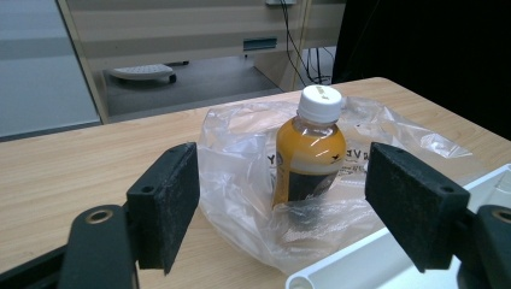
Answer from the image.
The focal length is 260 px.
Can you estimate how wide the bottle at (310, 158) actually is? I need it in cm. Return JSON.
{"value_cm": 5}
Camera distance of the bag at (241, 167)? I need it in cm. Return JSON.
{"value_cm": 25}
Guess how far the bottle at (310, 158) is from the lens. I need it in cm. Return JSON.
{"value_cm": 20}
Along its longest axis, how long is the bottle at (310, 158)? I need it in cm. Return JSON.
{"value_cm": 9}
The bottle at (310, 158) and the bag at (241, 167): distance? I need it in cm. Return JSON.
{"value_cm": 7}
